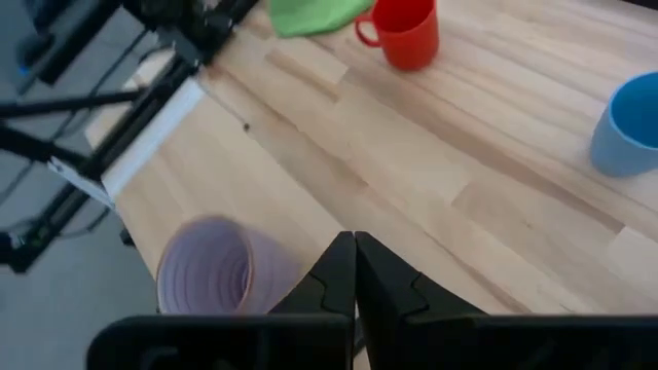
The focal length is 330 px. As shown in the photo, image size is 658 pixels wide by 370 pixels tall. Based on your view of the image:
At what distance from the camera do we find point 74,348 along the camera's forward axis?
5.379 ft

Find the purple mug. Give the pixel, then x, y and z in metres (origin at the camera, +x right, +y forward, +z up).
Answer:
(211, 269), at (-0.099, 0.282, -0.070)

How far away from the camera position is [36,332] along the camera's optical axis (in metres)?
1.782

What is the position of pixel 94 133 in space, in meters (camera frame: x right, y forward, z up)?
(-0.528, 0.745, 0.122)

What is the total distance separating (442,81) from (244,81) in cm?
37.8

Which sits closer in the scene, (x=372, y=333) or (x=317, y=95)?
(x=372, y=333)

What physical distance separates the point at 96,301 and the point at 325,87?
179.1 centimetres

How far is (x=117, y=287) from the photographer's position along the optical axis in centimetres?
166.1

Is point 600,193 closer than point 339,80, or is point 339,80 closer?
point 600,193

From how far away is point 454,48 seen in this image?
1.639 ft

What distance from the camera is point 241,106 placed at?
63.7cm

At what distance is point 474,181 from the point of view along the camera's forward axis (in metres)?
0.427

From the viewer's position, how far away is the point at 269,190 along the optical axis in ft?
1.190

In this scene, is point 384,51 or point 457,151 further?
point 384,51

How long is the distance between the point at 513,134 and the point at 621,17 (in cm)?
20.3

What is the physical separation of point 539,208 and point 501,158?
0.075m

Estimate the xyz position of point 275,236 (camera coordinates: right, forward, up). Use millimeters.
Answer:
(-55, 342, -51)

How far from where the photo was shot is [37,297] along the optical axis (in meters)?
1.862
